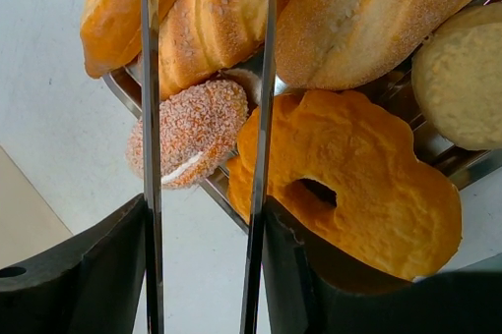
Operator: Before grasping the bun seen at 110,18, does the gripper need to go left? Return a boolean.
Robot: True
Operator: Would the gripper still be short of the bun seen at 110,18 after advancing 57 millimetres in the direction it points? Return a boolean.
Robot: True
